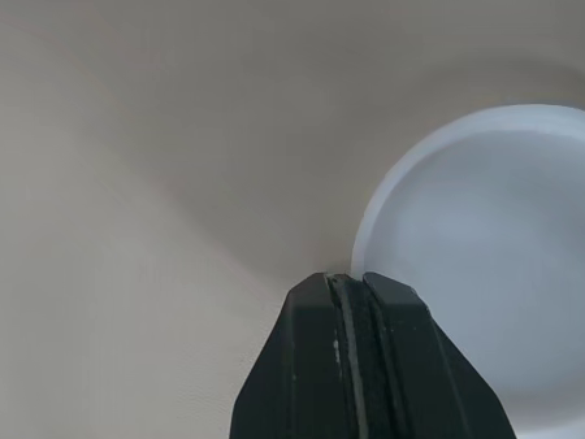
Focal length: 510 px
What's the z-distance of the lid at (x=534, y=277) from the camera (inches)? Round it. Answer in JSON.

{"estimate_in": 4}

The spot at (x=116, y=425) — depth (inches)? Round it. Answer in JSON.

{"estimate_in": 4}

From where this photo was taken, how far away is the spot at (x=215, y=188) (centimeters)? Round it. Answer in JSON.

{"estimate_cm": 10}

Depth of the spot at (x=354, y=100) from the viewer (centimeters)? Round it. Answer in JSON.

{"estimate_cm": 10}

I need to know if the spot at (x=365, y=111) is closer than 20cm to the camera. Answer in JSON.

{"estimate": true}

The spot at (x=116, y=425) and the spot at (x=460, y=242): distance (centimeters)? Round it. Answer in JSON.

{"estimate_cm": 8}

